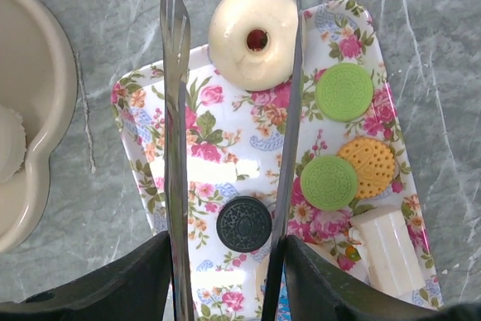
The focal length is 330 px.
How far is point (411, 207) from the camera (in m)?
0.258
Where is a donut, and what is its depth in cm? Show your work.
Position in the image: (252, 32)
Edge pixels: (209, 45), (294, 45)
Size in pixels = 294 - 209 = 85 px
Actual size ~ 5.9 cm
Distance = focal length * actual size / size in pixels = 330 * 5.9 / 85 = 22.9 cm
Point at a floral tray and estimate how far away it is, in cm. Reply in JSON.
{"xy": [236, 126], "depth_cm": 27.0}
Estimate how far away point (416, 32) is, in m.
0.253
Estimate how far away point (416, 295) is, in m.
0.276
